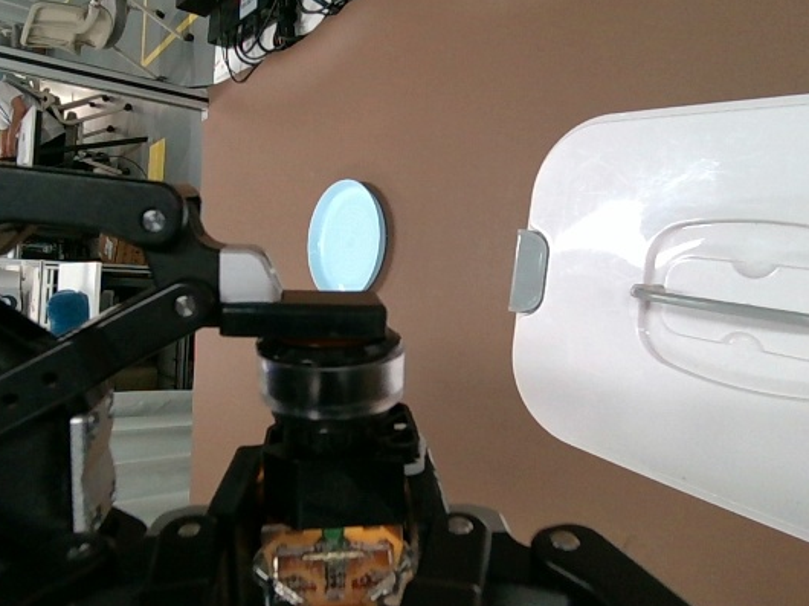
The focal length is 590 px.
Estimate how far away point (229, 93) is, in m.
1.301
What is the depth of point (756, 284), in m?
0.339
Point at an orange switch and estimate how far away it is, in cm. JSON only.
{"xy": [333, 382], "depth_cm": 12.4}
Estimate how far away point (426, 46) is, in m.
0.798
